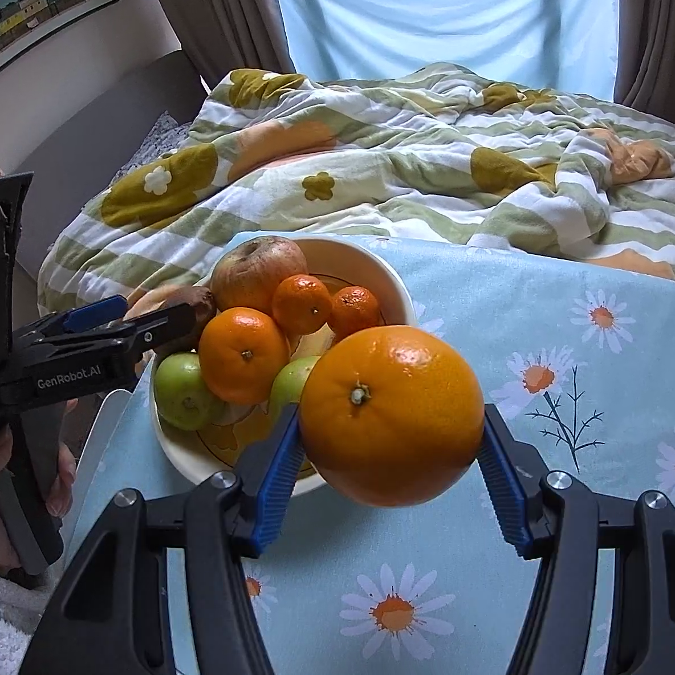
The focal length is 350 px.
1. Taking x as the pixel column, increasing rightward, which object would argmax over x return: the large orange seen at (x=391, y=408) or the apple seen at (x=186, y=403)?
the large orange
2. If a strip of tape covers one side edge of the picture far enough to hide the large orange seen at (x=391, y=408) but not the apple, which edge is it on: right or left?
right
